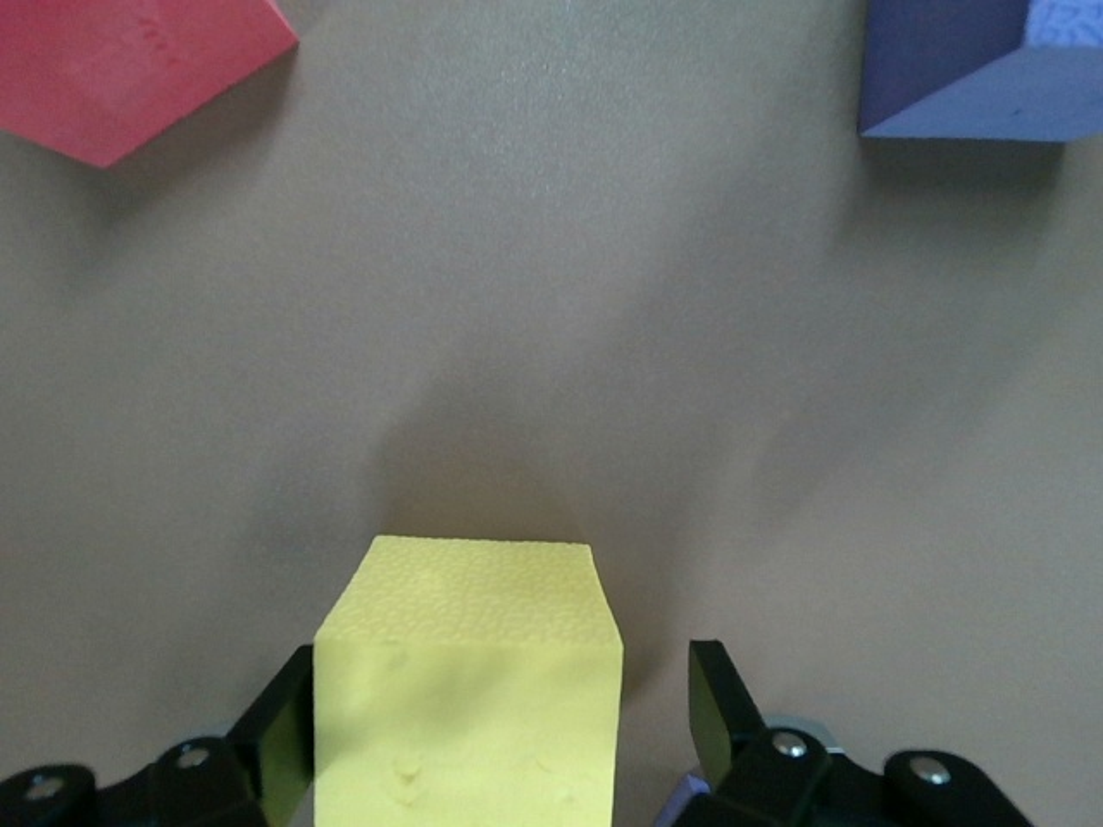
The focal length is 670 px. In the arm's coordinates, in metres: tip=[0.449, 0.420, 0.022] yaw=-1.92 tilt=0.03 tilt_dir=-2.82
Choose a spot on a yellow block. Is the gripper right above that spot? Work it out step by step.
Yellow block: pixel (466, 691)
Going straight down, the gripper lands at: (511, 659)
Offset right in the image ≈ -0.008 m
Offset up in the image ≈ 0.012 m (measured parallel to the ground, though from here the point appears below the landing spot)
Image right, in the arm's axes = (cos(yaw), sin(yaw)) = (cos(-1.92), sin(-1.92)) = (-0.342, -0.940)
Image up, in the arm's axes = (-sin(yaw), cos(yaw)) = (0.940, -0.342)
Move = offset right × image right + offset up × image up = -0.008 × (-0.342, -0.940) + 0.012 × (0.940, -0.342) = (0.014, 0.003) m
Target = tip + move = (0.449, 0.420) + (0.014, 0.003) = (0.463, 0.423) m
Distance to move = √(0.014² + 0.003²) = 0.014 m
Lined up (within 0.02 m)? 0.014 < 0.02, so yes
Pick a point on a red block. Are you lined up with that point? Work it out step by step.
Red block: pixel (121, 71)
Going straight down, the gripper lands at: (511, 659)
Offset right in the image ≈ -0.078 m
Offset up in the image ≈ 0.135 m
Image right, in the arm's axes = (cos(yaw), sin(yaw)) = (cos(-1.92), sin(-1.92)) = (-0.342, -0.940)
Image up, in the arm's axes = (-sin(yaw), cos(yaw)) = (0.940, -0.342)
Move = offset right × image right + offset up × image up = -0.078 × (-0.342, -0.940) + 0.135 × (0.940, -0.342) = (0.154, 0.027) m
Target = tip + move = (0.449, 0.420) + (0.154, 0.027) = (0.603, 0.447) m
Distance to move = √(0.154² + 0.027²) = 0.156 m
Lined up (within 0.02 m)? 0.156 ≥ 0.02, so no
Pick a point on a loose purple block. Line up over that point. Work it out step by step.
Loose purple block: pixel (974, 71)
Going straight down, the gripper lands at: (511, 659)
Offset right in the image ≈ 0.097 m
Offset up in the image ≈ 0.131 m
Image right, in the arm's axes = (cos(yaw), sin(yaw)) = (cos(-1.92), sin(-1.92)) = (-0.342, -0.940)
Image up, in the arm's axes = (-sin(yaw), cos(yaw)) = (0.940, -0.342)
Move = offset right × image right + offset up × image up = 0.097 × (-0.342, -0.940) + 0.131 × (0.940, -0.342) = (0.090, -0.136) m
Target = tip + move = (0.449, 0.420) + (0.090, -0.136) = (0.539, 0.284) m
Distance to move = √(0.090² + (-0.136)²) = 0.163 m
Already lined up (within 0.02 m)? 0.163 ≥ 0.02, so no
